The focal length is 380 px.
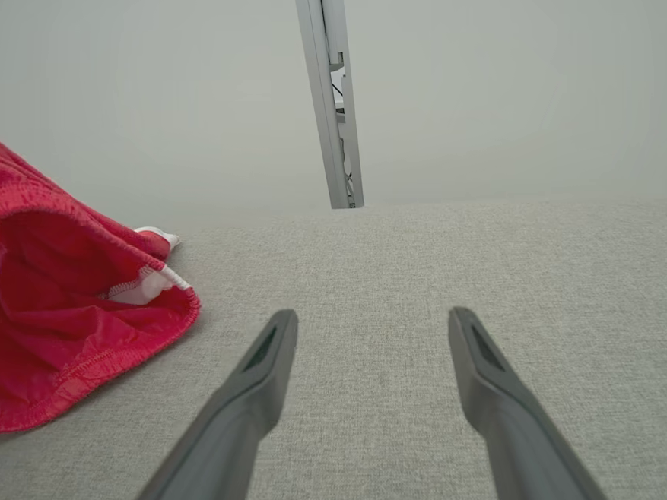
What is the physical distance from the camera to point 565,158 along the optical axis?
64.1 centimetres

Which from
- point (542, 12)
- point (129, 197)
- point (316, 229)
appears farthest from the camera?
point (129, 197)

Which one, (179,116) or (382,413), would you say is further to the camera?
(179,116)

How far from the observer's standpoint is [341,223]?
1.312 ft

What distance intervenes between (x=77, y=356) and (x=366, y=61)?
1.896ft

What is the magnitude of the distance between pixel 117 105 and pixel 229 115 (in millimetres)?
195

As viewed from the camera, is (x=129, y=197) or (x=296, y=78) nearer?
(x=296, y=78)

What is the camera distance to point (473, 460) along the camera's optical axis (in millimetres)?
157

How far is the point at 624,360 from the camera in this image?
0.191 m

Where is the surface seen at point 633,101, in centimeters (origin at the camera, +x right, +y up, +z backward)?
(48.2, 24.2, -57.9)

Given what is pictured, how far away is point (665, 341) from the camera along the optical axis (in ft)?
0.651

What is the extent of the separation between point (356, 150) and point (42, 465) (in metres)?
0.619

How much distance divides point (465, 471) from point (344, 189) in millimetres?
624

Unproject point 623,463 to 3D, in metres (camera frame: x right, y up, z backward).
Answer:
(0.128, -0.094, -0.146)

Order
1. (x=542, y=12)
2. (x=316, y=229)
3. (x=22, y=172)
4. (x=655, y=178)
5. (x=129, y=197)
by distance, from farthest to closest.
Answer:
1. (x=129, y=197)
2. (x=655, y=178)
3. (x=542, y=12)
4. (x=316, y=229)
5. (x=22, y=172)

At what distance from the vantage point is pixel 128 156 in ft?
2.448

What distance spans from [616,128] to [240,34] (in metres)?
0.629

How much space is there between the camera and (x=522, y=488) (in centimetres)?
5.6

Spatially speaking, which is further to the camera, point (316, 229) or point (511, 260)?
point (316, 229)

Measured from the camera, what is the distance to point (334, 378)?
205mm

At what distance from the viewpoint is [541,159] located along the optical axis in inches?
25.58

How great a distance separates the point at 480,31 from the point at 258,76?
1.160 ft

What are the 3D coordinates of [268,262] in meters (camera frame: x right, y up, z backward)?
(-0.055, -0.011, -0.329)
